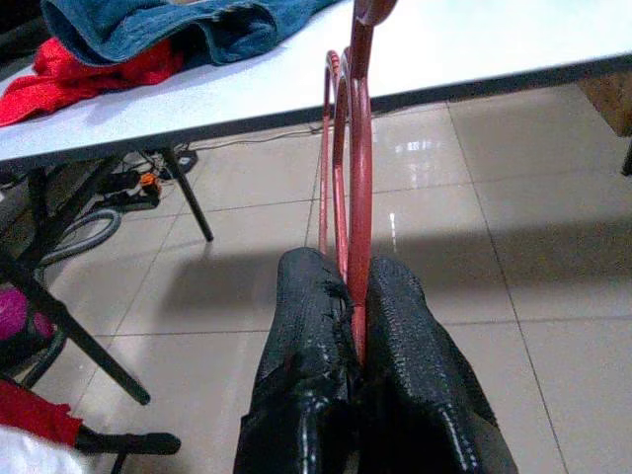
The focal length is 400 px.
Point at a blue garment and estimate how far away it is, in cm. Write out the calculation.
Location: (104, 32)
Edge pixels: (51, 33), (293, 33)
Size in the image = 293 - 51 = 242 px
True size ≈ 27.9 cm
Distance = focal length · true size / size in the image = 400 · 27.9 / 242 = 46.1 cm
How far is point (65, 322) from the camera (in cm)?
76.9
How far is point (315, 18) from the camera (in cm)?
56.5
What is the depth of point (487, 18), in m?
0.410
